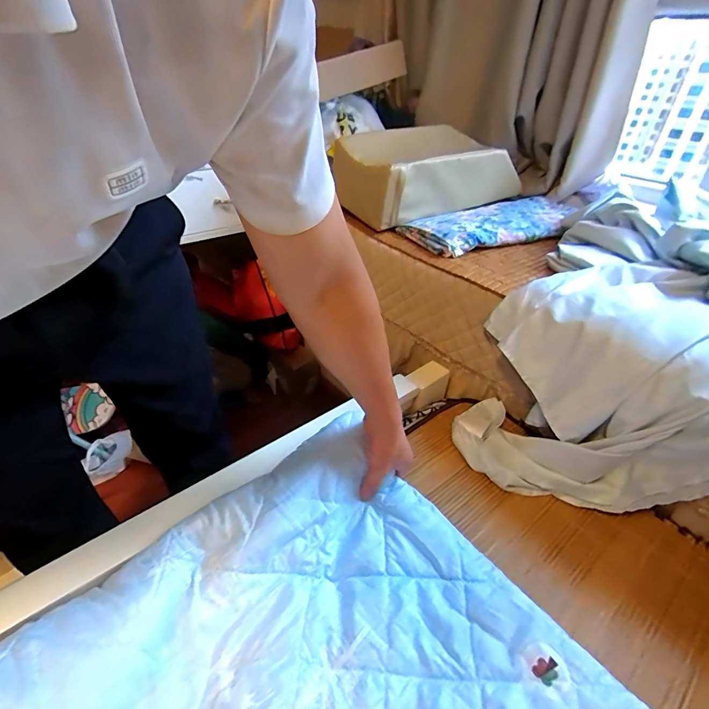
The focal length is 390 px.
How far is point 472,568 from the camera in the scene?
1.680 feet

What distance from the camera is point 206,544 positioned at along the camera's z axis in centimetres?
49.4

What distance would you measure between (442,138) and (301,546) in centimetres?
109.8

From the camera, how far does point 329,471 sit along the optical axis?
56.3cm

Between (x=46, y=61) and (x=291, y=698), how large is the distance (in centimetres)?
52.8

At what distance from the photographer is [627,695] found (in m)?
0.416

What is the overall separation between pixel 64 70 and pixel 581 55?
52.42 inches

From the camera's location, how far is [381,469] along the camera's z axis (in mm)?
551

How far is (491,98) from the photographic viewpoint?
122.5 cm

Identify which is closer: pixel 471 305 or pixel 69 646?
pixel 69 646

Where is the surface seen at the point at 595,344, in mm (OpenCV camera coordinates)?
(367, -16, 601)

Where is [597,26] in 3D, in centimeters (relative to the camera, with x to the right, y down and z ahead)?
(61.8, -83.5, 100.3)

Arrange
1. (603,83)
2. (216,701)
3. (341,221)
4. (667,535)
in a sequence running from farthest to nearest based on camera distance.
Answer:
(603,83), (667,535), (216,701), (341,221)

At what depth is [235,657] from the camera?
43.6cm

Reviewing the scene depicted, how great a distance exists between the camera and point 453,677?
43.4 cm

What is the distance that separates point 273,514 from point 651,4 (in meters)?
1.506

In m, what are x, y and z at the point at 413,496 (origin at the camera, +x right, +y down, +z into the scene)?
(0.089, 0.215, 0.600)

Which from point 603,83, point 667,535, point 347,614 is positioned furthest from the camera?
point 603,83

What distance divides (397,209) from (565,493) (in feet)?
2.218

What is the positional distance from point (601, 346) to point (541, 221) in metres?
0.520

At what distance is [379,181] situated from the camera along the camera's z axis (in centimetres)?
89.9

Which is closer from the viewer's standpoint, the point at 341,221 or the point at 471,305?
the point at 341,221

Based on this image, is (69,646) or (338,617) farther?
(338,617)
